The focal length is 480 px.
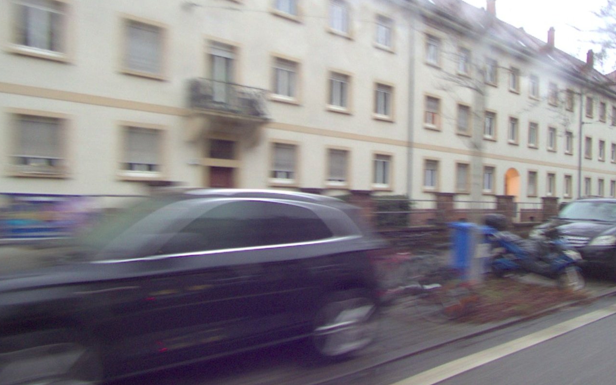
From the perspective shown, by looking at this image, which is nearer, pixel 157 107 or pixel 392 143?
pixel 157 107

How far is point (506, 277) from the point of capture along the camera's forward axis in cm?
942

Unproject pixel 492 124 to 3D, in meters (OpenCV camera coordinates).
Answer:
(10.65, -3.76, 27.71)

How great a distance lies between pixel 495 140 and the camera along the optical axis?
89.4ft

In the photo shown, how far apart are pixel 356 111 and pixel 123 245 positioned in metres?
17.3

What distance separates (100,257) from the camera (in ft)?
11.3

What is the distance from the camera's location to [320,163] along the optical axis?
1888 centimetres

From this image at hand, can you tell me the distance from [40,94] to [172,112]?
3.62 m

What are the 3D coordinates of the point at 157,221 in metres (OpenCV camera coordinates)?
(-1.19, 0.22, 3.80)

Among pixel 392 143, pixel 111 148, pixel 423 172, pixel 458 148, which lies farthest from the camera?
pixel 458 148

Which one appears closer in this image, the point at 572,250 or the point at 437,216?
the point at 572,250

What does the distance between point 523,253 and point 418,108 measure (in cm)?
1460

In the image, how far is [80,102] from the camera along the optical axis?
43.8 ft

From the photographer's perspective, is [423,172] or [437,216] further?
[423,172]

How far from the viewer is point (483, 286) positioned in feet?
26.2

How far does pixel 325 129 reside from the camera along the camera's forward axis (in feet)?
62.5

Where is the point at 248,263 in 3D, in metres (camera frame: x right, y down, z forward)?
(-0.50, 0.57, 3.99)

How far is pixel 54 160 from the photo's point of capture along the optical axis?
12931mm

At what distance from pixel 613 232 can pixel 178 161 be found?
38.8 ft

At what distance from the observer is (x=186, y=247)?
151 inches

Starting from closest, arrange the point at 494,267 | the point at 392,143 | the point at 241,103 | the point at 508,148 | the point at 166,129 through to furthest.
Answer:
the point at 494,267 < the point at 166,129 < the point at 241,103 < the point at 392,143 < the point at 508,148

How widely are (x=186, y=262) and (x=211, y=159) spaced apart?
12393mm

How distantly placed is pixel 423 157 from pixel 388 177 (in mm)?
2444
